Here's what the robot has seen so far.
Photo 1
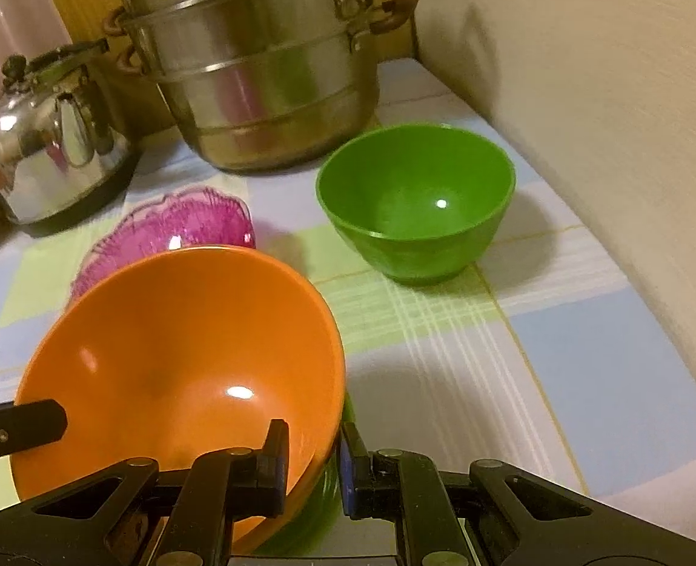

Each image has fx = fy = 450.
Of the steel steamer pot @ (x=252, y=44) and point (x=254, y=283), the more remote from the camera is the steel steamer pot @ (x=252, y=44).
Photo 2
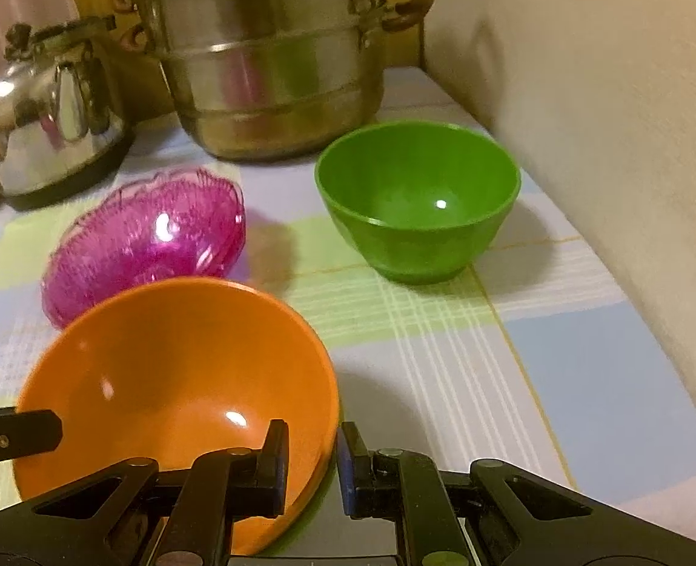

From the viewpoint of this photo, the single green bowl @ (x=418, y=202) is 38 centimeters away.
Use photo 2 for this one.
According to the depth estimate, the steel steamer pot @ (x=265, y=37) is 38 centimeters from the camera.
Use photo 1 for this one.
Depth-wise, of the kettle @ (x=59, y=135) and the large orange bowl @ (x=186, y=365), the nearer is the large orange bowl.
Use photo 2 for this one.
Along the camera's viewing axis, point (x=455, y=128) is 36 centimeters out.
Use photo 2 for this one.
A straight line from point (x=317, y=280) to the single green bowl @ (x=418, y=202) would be 11 centimeters long.
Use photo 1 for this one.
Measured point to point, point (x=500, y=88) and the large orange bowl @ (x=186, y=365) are 46 centimeters apart.
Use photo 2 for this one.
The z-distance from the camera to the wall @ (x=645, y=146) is 27 centimeters.
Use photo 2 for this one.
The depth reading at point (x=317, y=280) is 36 centimeters.
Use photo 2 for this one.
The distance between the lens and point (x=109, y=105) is 51 centimeters.
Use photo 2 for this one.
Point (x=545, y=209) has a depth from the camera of 40 centimeters.
